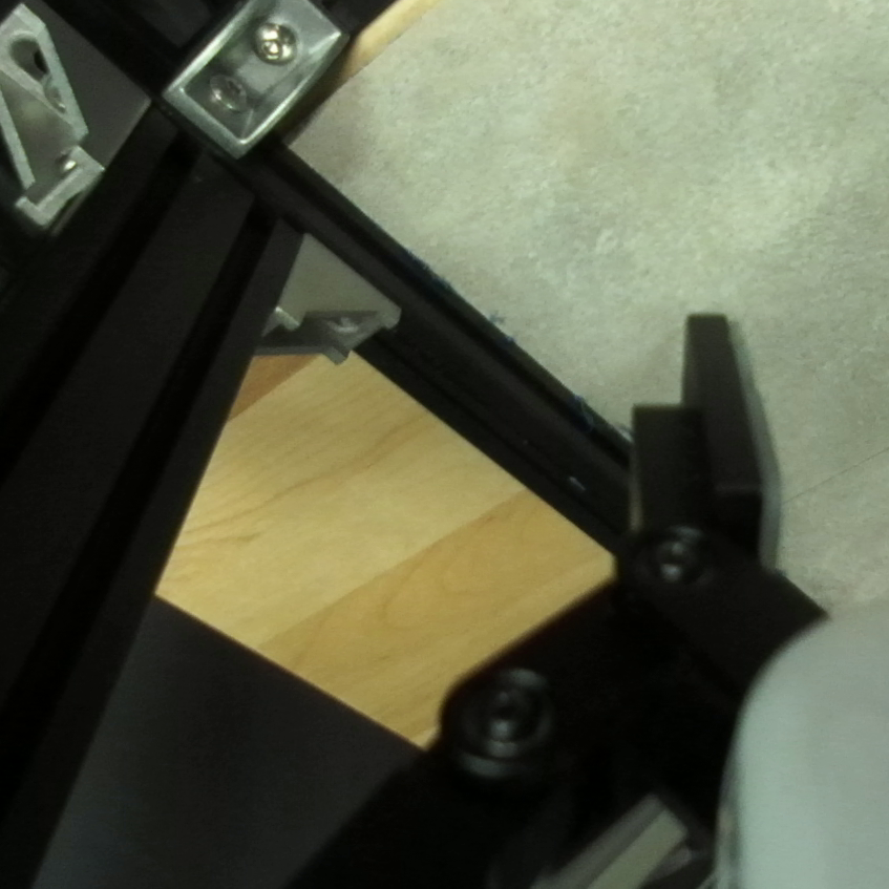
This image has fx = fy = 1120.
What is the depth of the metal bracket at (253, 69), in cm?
22.7
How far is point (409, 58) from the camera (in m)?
0.236
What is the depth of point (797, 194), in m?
0.256
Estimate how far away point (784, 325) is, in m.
0.280
